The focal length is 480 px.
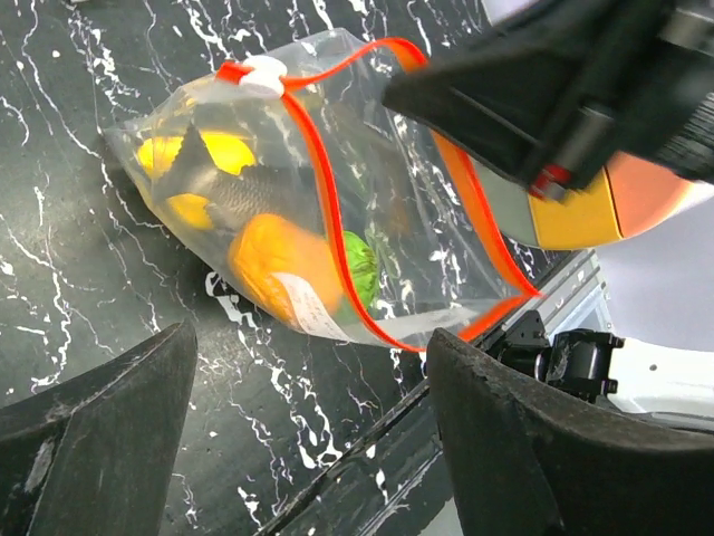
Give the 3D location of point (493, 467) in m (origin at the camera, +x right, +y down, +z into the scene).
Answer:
(0.026, 0.038, 0.094)

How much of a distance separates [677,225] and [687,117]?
0.59 m

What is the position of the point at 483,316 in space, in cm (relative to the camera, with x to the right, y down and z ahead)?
(7.0, 2.7, 27.7)

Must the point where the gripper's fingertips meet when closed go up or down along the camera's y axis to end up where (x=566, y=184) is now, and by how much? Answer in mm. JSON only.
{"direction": "up", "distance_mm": 56}

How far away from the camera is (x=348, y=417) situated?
472 millimetres

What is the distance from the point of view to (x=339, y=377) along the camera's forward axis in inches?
18.50

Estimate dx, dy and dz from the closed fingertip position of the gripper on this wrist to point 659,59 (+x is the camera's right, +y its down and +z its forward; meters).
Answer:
(0.115, -0.089, 0.020)

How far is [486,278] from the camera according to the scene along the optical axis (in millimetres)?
280

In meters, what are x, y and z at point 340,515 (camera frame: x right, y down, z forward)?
(-0.016, 0.236, 0.456)

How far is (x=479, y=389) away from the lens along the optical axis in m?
0.10

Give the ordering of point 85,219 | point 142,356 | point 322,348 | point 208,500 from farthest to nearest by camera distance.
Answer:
point 322,348, point 208,500, point 85,219, point 142,356

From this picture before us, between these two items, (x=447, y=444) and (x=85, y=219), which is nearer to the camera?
(x=447, y=444)

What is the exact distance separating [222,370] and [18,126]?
23.6cm

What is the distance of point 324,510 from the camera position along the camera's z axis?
0.45 m

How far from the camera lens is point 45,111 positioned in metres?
0.33

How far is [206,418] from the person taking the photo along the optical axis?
38.2cm

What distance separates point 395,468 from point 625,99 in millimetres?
423

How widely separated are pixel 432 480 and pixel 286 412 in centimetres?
20.4

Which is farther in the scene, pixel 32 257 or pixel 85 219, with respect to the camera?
pixel 85 219

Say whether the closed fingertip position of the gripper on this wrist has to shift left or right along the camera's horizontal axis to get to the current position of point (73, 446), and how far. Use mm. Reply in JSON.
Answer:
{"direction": "left", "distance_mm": 30}

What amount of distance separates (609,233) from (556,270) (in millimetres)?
260

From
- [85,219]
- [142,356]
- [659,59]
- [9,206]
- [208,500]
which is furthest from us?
[208,500]

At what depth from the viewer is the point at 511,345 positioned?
0.61 meters

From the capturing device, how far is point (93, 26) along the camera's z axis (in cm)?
35.4

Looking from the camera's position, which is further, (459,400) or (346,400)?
(346,400)

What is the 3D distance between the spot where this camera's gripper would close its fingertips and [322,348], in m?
0.32

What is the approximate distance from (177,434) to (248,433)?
0.29 metres
